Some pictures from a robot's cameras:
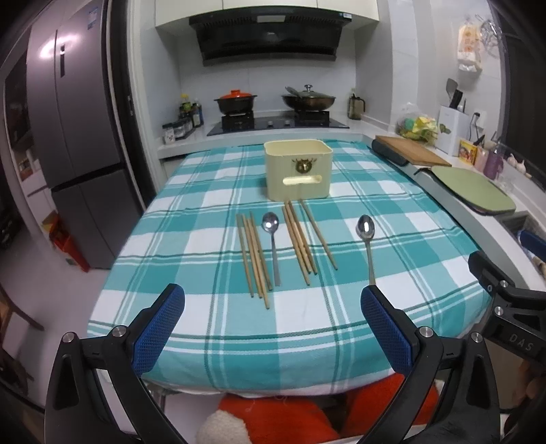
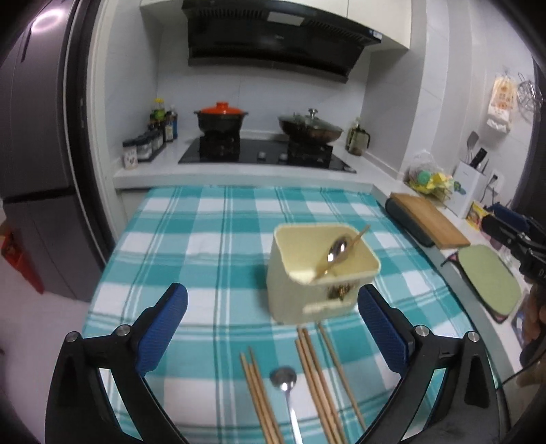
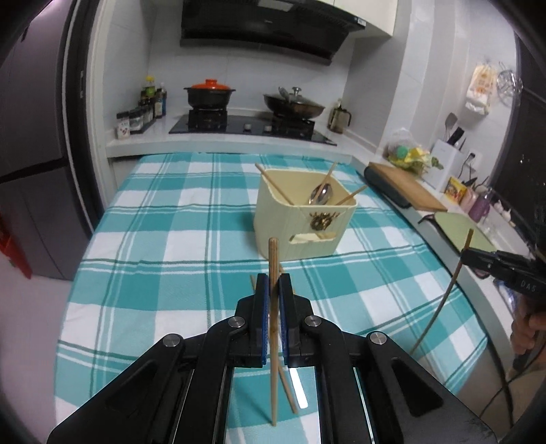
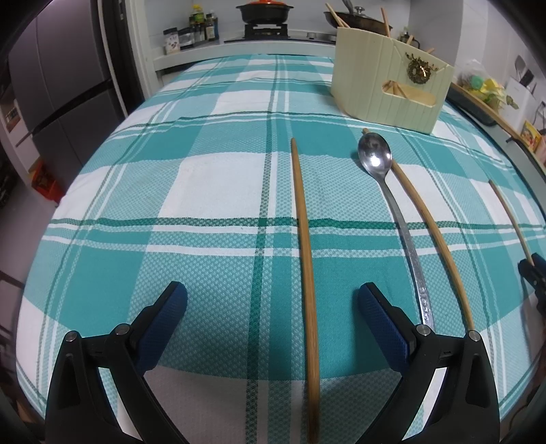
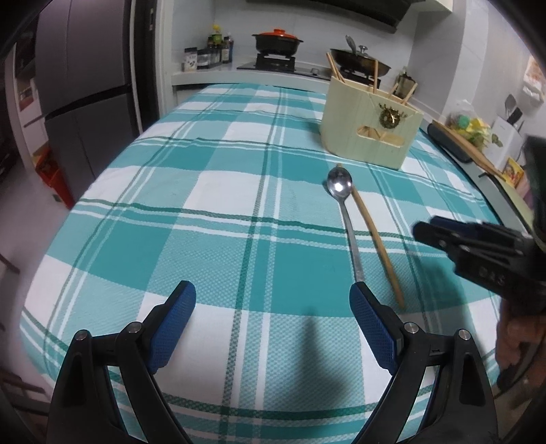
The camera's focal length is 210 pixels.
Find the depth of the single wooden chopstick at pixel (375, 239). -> 0.209 metres
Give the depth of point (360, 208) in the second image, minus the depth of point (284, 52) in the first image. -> -0.304 metres
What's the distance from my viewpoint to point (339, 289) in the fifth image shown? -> 0.168 metres
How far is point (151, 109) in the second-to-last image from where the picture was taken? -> 0.275 metres
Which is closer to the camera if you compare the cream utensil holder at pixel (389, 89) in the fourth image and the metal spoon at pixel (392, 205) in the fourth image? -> the metal spoon
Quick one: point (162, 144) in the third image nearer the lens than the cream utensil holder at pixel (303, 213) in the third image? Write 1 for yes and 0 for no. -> 0
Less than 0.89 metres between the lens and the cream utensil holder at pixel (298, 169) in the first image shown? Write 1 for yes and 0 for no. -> 1
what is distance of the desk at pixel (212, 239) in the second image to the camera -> 0.490 metres
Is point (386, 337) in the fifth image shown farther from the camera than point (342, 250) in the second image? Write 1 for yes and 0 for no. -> 0
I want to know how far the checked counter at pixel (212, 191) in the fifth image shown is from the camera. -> 0.235 metres
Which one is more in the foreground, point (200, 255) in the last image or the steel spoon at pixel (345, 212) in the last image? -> point (200, 255) in the last image
